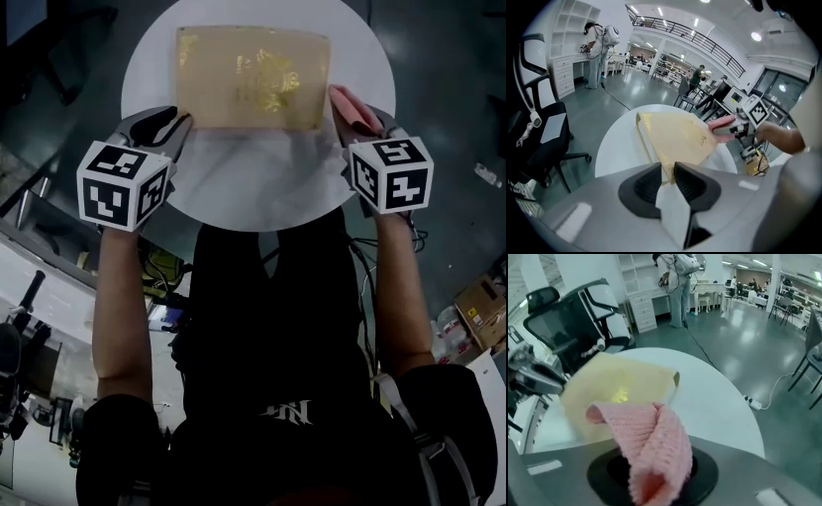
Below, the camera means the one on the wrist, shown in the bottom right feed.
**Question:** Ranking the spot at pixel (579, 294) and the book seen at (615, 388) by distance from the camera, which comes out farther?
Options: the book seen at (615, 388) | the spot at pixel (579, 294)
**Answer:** the spot at pixel (579, 294)

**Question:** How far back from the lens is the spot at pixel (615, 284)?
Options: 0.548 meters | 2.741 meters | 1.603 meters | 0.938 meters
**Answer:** 1.603 meters

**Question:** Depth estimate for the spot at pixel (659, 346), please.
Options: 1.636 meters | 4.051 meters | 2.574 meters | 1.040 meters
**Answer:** 1.636 meters

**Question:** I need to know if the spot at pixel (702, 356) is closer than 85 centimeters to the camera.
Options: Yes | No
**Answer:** No

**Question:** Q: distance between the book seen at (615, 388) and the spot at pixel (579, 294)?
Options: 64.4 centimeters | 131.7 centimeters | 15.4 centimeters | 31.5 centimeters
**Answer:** 131.7 centimeters

